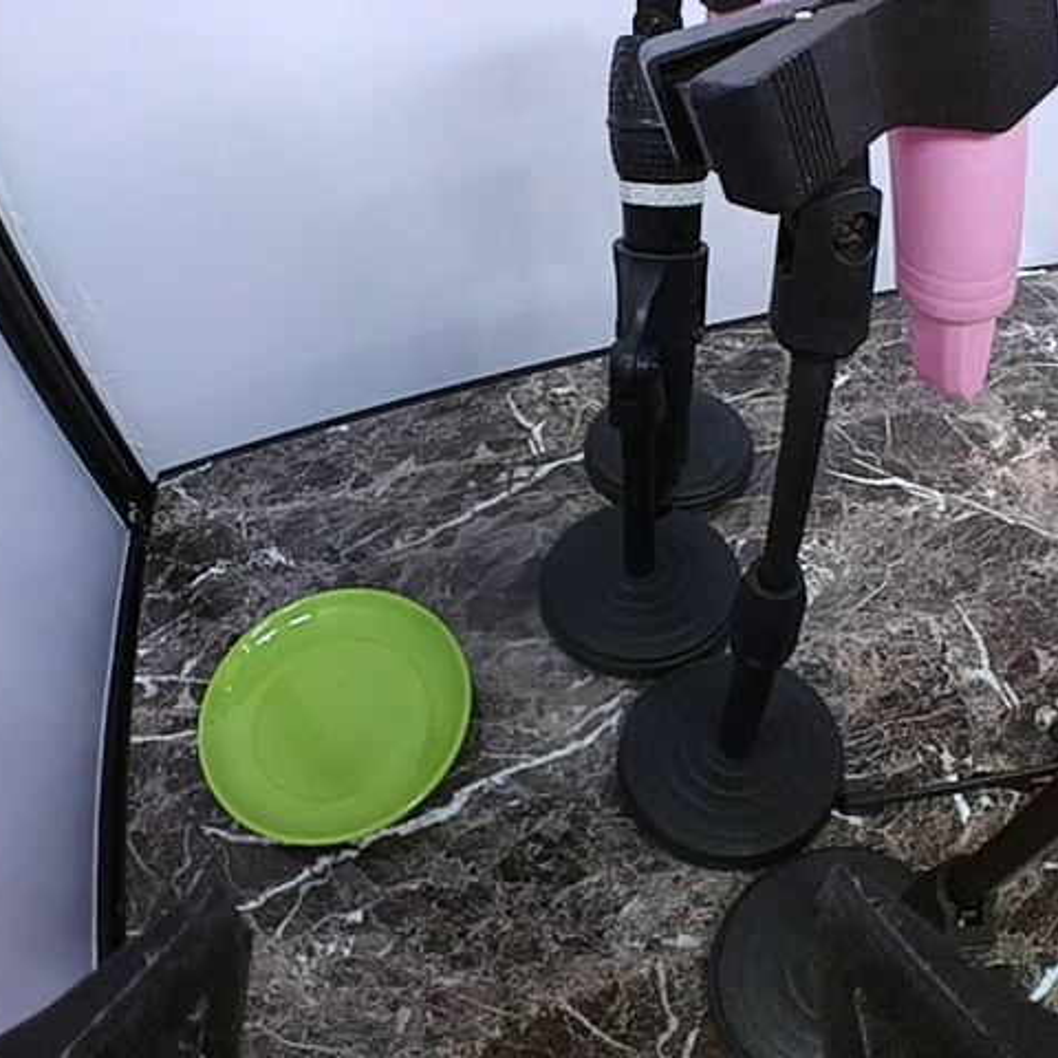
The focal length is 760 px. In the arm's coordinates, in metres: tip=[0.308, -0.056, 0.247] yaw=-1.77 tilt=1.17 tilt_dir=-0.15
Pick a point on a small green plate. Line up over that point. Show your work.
Small green plate: pixel (336, 710)
Going straight down, the gripper lands at: (597, 1043)
Offset right in the image ~ -0.127 m
Offset up in the image ~ 0.169 m
Image right, in the arm's axes = (cos(yaw), sin(yaw)) = (cos(-1.77), sin(-1.77)) = (-0.198, -0.980)
Image up, in the arm's axes = (-sin(yaw), cos(yaw)) = (0.980, -0.198)
Move = offset right * image right + offset up * image up = -0.127 * (-0.198, -0.980) + 0.169 * (0.980, -0.198) = (0.191, 0.091) m
Goal = tip + move = (0.308, -0.056) + (0.191, 0.091) = (0.499, 0.035) m
Distance to move = sqrt(0.191**2 + 0.091**2) = 0.212 m
Lined up before moving (within 0.02 m)? 0.212 >= 0.02, so no
